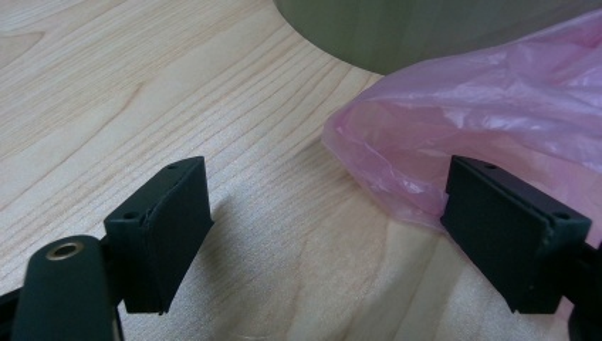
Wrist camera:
> Can you tell if pixel (513, 279) is closer to the camera than the bag @ (499, 115)?
Yes
> Can you tell if pixel (244, 272) is closer to the camera than pixel (24, 34)?
Yes
> Can you tell if pixel (10, 134) is closer to the camera than pixel (403, 286)?
No
> What's the depth to pixel (14, 182)? Give it in mm. Leave out the unit.
111
> Guess how far pixel (41, 245) is from the lens. Give it in mm. Leave out the unit.
100
> How much is the distance from the bag @ (499, 115) to pixel (14, 182)? Give it in mm. Leave out the unit.
169
